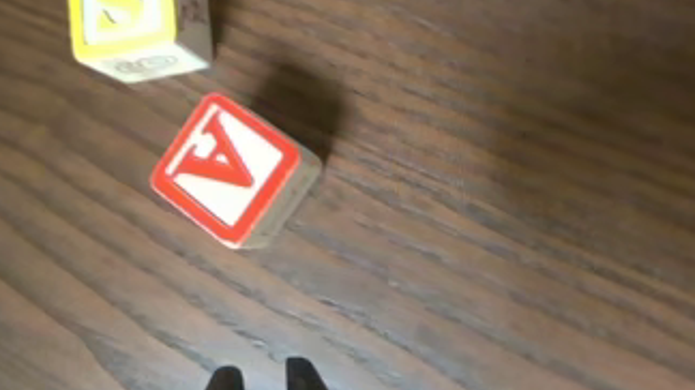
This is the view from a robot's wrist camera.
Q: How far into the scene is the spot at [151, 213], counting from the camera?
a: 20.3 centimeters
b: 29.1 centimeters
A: a: 20.3 centimeters
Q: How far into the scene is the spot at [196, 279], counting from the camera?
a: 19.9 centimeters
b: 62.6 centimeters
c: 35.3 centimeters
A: a: 19.9 centimeters
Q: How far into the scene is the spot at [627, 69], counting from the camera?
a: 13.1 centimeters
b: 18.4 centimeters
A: b: 18.4 centimeters
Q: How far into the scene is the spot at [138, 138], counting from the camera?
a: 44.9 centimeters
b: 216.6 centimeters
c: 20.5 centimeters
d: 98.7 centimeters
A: c: 20.5 centimeters
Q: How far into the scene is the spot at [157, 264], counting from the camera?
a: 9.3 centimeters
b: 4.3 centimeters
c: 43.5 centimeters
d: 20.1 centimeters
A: d: 20.1 centimeters
